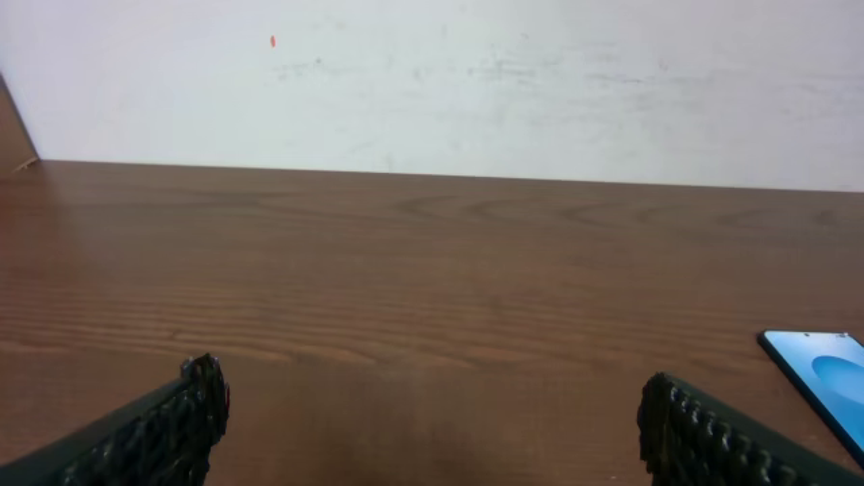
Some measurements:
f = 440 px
[INFO] lateral gap to the phone (inches; use signs: + is right): 11.5
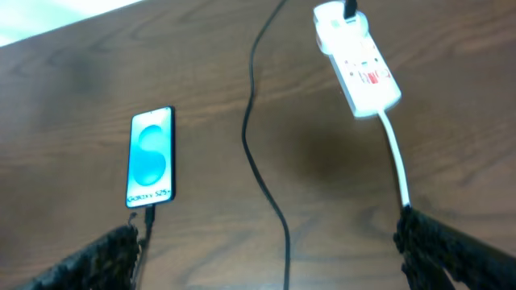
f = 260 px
[INFO] lateral gap to the phone (inches; use signs: + is right): -6.2
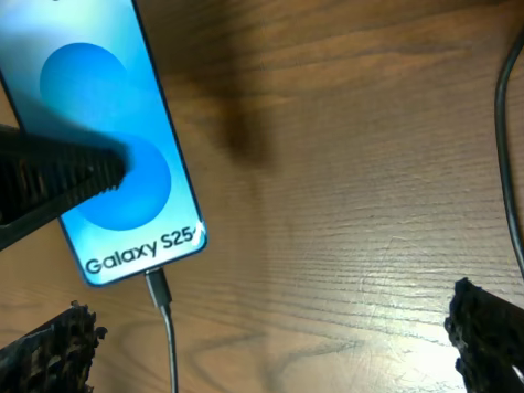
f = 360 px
[INFO] lateral gap to the phone (inches; count right as positive): -3.8
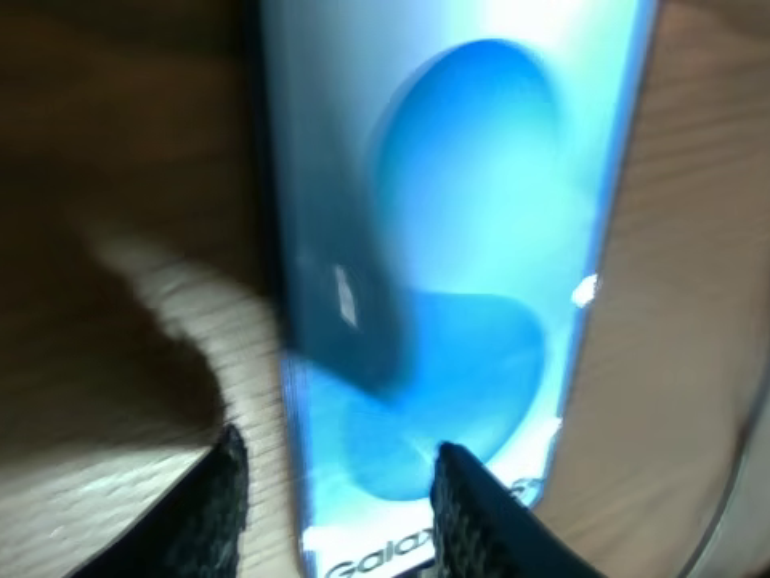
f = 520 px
[INFO] lateral gap to the phone (inches; positive means right): 0.7
